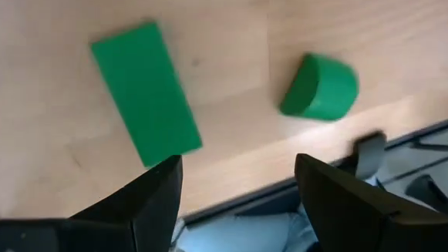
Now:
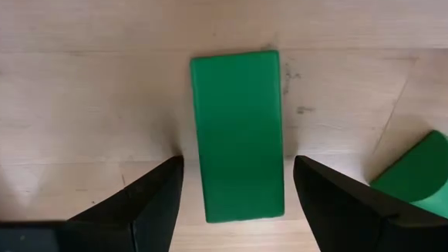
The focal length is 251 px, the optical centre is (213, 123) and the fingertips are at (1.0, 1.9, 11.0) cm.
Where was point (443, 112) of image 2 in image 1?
[309, 38]
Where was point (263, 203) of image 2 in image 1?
[183, 141]
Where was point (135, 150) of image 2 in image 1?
[73, 133]
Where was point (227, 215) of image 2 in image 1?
[158, 155]
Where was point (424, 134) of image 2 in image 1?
[302, 57]
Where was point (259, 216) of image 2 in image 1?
[183, 151]
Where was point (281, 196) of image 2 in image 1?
[196, 132]
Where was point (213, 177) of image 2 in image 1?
[137, 131]
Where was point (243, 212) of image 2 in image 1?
[169, 150]
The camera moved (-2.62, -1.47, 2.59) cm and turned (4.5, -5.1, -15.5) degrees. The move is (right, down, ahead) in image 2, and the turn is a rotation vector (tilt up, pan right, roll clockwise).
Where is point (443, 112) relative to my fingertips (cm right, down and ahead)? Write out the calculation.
Same point in image 1: (309, 38)
Lens distortion: small
Without the rotation = (309, 38) rotated by (-4.5, 5.1, 15.5) degrees = (351, 88)
Shift in x = 351 − 443 = -92 px
Pixels from centre = 351 − 213 = 138 px
Depth = (focal length × move right − pixels from centre × move ahead) ÷ shift = (251 × (-2.62) − 138 × 2.59) ÷ (-92) = (-657.62 − 357.42) ÷ (-92) = -1015.04 ÷ (-92) = 11.0 cm
Right of the camera ≈ 10.3 cm
Down from the camera ≈ -0.5 cm
Offset = (right, down, depth) − fingertips = (10.3, -0.5, 11.0) − (1.0, 1.9, 11.0) = (9.3, -2.4, 0.0) cm
Between the fingers? no
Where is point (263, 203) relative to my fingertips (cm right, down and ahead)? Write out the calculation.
Same point in image 1: (183, 141)
Lens distortion: small
Without the rotation = (183, 141) rotated by (-4.5, 5.1, 15.5) degrees = (199, 155)
Shift in x = 199 − 263 = -64 px
Pixels from centre = 199 − 213 = -14 px
Depth = (focal length × move right − pixels from centre × move ahead) ÷ shift = (251 × (-2.62) − (-14) × 2.59) ÷ (-64) = (-657.62 − (-36.26)) ÷ (-64) = -621.36 ÷ (-64) = 9.7 cm
Right of the camera = (x − centre x) × depth ÷ focal length = (263 − 213) × 9.7 ÷ 251 = 1.9 cm
Down from the camera = (y − centre y) × depth ÷ focal length = (203 − 123) × 9.7 ÷ 251 = 3.1 cm
Offset = (right, down, depth) − fingertips = (1.9, 3.1, 9.7) − (1.0, 1.9, 11.0) = (0.9, 1.2, -1.3) cm
Between the fingers? yes
